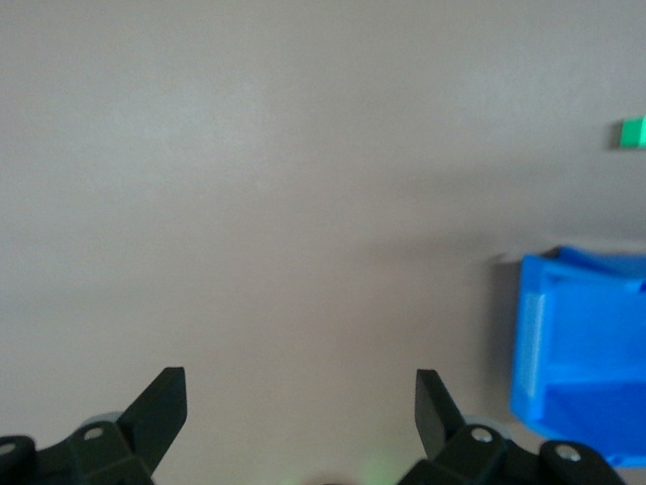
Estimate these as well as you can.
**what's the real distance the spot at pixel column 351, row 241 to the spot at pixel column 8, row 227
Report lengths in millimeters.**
493 mm

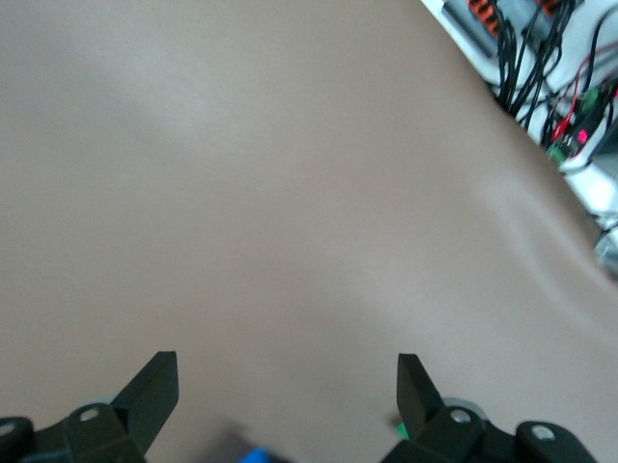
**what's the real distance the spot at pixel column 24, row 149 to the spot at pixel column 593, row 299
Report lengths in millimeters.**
787 mm

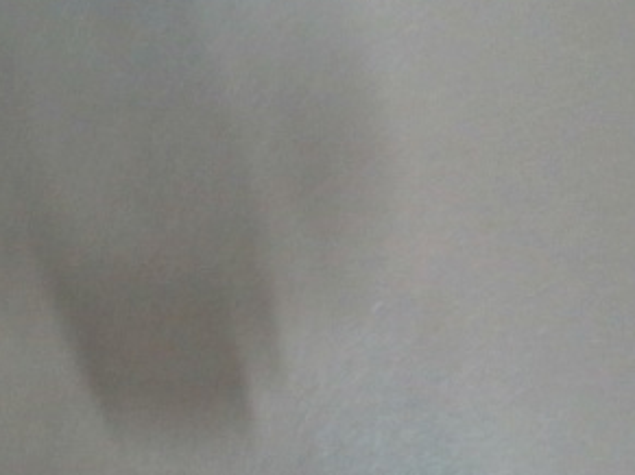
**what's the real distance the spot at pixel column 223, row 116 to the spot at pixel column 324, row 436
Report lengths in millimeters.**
84 mm

